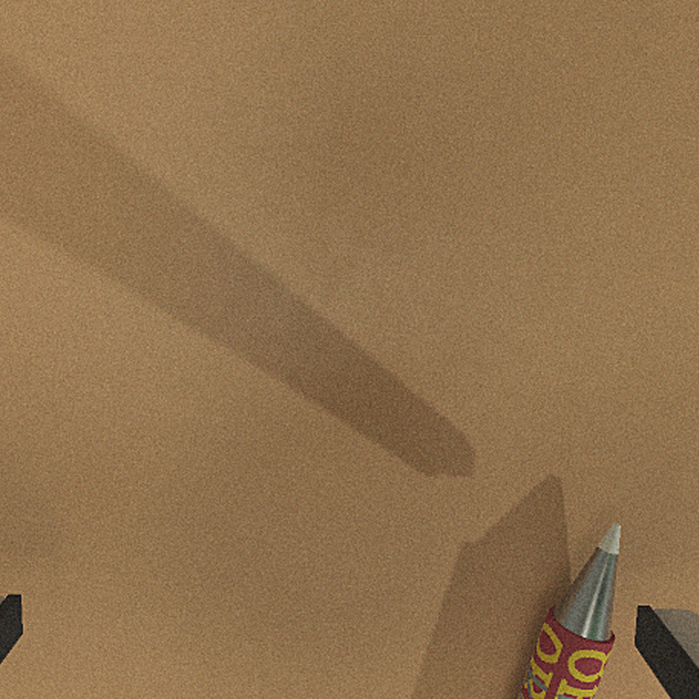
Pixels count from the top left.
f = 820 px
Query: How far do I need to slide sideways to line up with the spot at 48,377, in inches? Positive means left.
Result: 2
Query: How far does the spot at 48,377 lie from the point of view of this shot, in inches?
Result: 6
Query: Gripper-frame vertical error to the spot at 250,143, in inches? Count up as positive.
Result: 3
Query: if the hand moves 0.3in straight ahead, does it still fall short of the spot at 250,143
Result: Yes.
